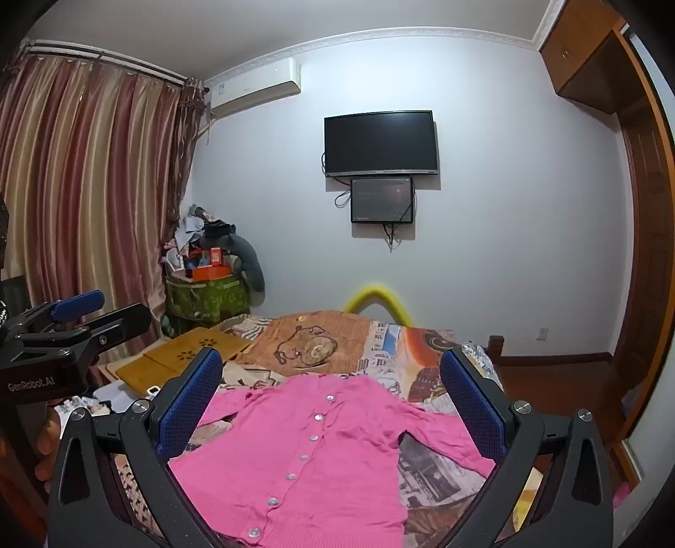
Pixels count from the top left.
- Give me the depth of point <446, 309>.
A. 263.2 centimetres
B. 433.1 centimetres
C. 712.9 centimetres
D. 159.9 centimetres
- D. 159.9 centimetres
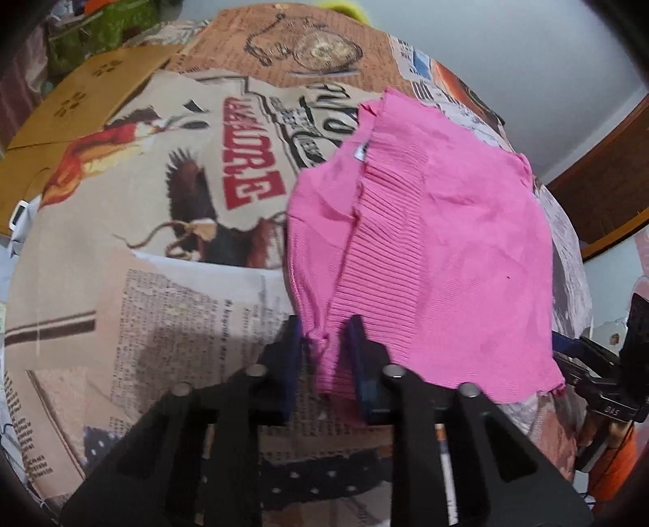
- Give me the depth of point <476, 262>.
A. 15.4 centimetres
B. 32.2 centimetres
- A. 15.4 centimetres
